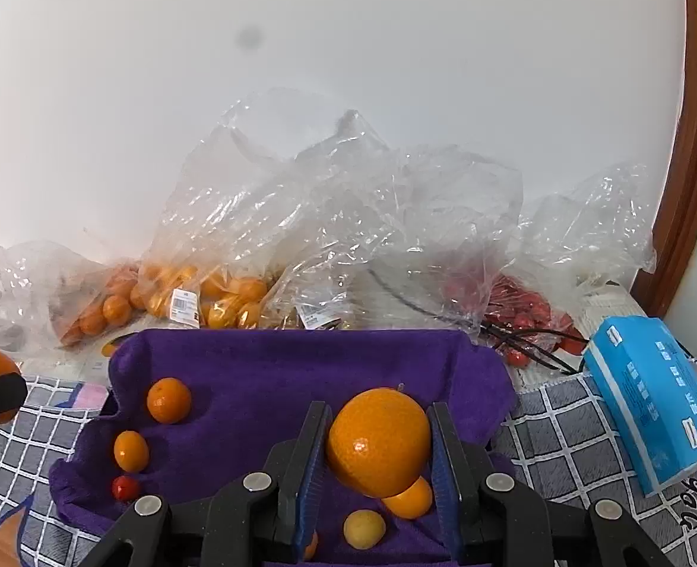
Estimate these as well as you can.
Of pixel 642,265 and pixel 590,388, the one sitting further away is pixel 642,265.
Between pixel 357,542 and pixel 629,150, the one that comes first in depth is pixel 357,542.
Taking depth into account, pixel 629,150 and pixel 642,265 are 16.7 cm apart.
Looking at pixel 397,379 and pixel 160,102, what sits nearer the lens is pixel 397,379.
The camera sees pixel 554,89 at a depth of 33.0 cm.
